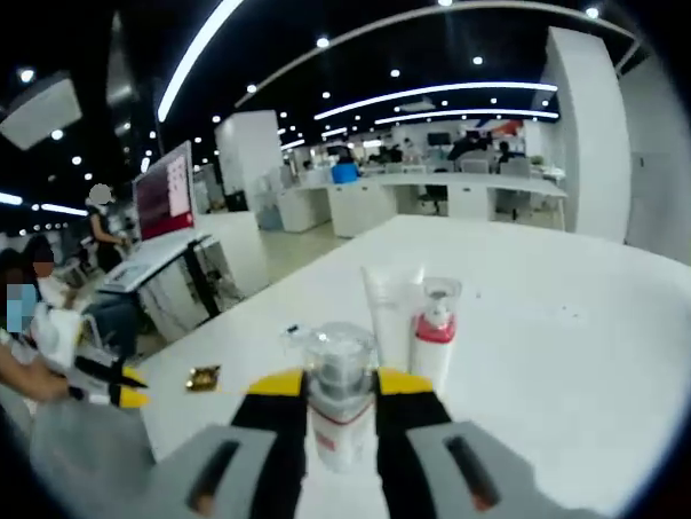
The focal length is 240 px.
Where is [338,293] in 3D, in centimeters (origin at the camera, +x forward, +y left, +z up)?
(53.4, 1.7, -7.7)

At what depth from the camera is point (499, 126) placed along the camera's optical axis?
161.86 inches

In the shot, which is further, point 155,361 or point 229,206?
point 229,206

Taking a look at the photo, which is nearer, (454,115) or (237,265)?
(237,265)

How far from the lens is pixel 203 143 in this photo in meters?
4.56

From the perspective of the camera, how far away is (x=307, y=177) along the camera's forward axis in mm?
3432

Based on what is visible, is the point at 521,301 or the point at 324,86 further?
the point at 324,86

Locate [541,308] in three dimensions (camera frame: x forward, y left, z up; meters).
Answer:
(0.339, -0.378, -0.092)

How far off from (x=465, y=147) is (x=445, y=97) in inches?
74.65

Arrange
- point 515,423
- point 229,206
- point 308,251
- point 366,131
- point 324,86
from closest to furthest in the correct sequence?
point 515,423
point 308,251
point 324,86
point 229,206
point 366,131

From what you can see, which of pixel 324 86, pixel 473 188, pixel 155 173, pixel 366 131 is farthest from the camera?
pixel 366 131

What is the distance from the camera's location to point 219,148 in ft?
14.09

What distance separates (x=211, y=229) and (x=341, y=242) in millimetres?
1733

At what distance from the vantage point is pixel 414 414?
70 millimetres

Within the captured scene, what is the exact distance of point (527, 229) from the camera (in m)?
0.71

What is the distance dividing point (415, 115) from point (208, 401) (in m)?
6.45

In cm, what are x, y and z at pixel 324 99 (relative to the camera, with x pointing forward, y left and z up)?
(455.9, 46.4, 365.0)

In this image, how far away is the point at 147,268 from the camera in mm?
361

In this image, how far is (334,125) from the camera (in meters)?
5.50

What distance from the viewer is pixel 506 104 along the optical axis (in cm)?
388.9

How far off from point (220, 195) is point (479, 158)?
5.26 meters

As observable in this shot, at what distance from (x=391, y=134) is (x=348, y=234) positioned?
3658 millimetres

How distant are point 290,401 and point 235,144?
16.358 ft
